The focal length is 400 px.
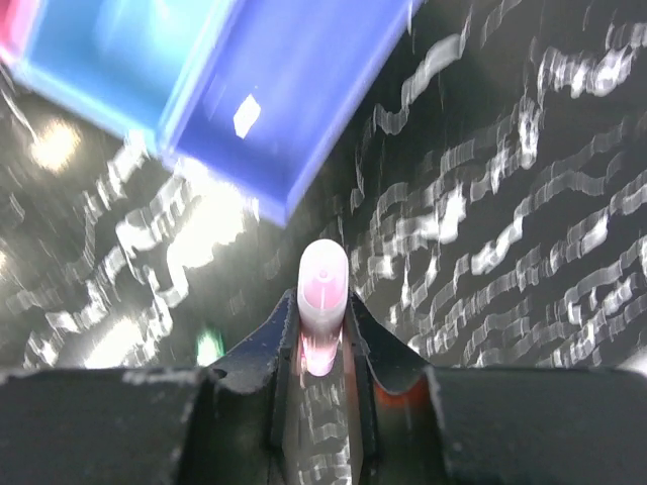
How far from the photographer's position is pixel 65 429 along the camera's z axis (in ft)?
0.102

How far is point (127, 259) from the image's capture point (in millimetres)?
310

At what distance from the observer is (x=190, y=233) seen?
305 millimetres

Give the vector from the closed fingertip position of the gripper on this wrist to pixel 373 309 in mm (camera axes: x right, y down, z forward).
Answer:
(41, 35, 192)

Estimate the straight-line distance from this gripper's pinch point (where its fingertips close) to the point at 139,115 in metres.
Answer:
0.163

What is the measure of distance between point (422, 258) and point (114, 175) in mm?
242

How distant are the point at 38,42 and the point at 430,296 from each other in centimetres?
30.7

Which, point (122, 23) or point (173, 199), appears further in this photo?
point (173, 199)

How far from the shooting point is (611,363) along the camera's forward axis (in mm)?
381

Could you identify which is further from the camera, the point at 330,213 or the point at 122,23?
the point at 330,213

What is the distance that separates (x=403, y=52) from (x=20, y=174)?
28.2 cm

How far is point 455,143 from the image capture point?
289 millimetres

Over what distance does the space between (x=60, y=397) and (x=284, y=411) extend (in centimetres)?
4.1

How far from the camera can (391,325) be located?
1.145 feet

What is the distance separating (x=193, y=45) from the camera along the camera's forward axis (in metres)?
0.249

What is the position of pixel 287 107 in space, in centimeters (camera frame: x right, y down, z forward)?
(-2.7, -9.4, 26.7)

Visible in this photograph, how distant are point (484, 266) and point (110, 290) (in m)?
0.309

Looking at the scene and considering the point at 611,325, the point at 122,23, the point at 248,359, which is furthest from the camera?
the point at 611,325

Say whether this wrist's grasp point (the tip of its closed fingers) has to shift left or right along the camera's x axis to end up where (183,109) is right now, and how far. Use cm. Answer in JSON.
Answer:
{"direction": "left", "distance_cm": 7.1}

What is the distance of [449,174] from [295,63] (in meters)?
0.136

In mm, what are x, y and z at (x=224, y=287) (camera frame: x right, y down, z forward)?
(-84, 33, 325)

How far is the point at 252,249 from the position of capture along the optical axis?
312 millimetres

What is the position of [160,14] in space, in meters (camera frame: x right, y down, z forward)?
(-0.103, -0.143, 0.241)

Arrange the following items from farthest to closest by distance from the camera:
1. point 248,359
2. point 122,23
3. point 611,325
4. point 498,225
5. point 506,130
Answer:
point 611,325, point 498,225, point 506,130, point 122,23, point 248,359

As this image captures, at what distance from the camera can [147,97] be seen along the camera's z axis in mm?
258

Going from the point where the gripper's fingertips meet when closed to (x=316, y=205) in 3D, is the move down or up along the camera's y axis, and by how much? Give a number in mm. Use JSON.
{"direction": "up", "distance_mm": 51}

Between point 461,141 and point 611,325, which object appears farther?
point 611,325
